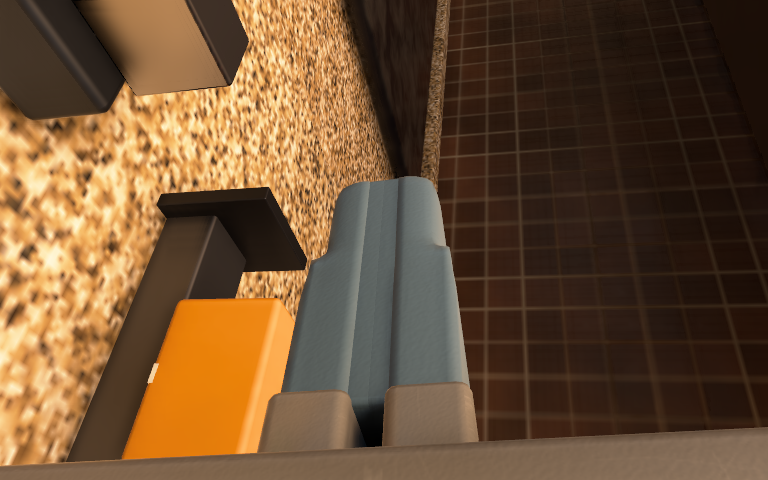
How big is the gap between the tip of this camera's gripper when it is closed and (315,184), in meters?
0.393

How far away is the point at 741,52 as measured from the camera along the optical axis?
1.018 meters

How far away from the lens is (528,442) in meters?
0.064

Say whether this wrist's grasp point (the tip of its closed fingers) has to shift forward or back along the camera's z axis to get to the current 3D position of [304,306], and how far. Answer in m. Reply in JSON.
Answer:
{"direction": "back", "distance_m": 0.036}

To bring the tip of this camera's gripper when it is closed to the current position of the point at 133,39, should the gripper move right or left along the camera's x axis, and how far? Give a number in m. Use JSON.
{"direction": "left", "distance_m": 0.088}

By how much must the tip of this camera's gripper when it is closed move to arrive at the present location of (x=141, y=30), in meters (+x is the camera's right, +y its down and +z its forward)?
(-0.084, -0.071, 0.065)

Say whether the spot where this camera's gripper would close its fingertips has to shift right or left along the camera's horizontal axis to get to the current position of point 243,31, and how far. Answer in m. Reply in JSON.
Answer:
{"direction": "left", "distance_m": 0.056}

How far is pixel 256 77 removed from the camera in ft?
1.338

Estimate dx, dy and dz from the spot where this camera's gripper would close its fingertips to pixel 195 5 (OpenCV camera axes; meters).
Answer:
(-0.063, -0.076, 0.058)

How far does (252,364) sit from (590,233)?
35.71 inches

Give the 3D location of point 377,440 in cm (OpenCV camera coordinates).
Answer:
(-0.1, 2.9, 8.6)

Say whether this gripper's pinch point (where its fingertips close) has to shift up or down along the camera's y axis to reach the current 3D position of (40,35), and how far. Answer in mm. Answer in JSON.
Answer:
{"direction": "up", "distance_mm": 65}

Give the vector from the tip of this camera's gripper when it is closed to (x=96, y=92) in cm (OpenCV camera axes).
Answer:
(-10.1, -5.2, 7.1)

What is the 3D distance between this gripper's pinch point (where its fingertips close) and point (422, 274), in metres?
0.036

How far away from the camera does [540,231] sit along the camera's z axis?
1058 mm

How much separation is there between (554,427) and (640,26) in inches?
37.73

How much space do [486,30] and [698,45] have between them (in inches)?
18.47

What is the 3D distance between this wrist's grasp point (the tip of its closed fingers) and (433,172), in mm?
931

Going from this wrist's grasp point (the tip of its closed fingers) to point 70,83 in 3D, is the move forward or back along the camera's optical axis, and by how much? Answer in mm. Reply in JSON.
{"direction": "forward", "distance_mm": 66}

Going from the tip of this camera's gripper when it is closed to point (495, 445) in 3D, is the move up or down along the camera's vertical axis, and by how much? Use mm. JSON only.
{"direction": "down", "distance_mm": 21}
